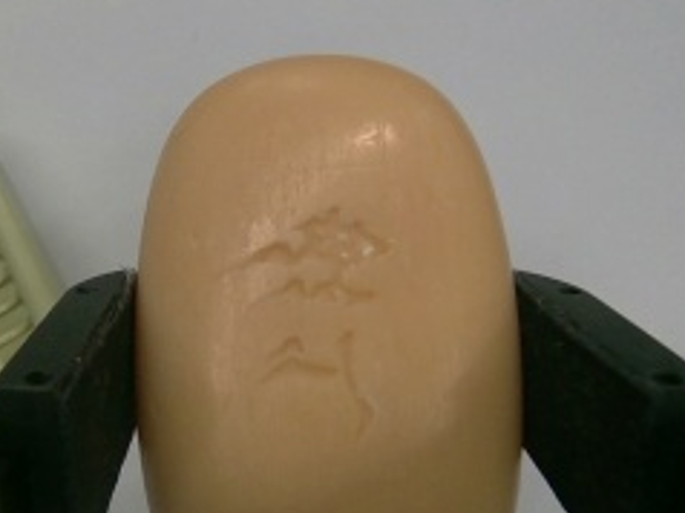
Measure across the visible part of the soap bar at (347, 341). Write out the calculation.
Actual size ≈ 5.2 cm
Opposite edges: (139, 341), (516, 341)
Apparent size = 516 − 139 = 377 px
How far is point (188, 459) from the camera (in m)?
0.080
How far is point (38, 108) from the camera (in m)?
0.248
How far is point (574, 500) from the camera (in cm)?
7.8
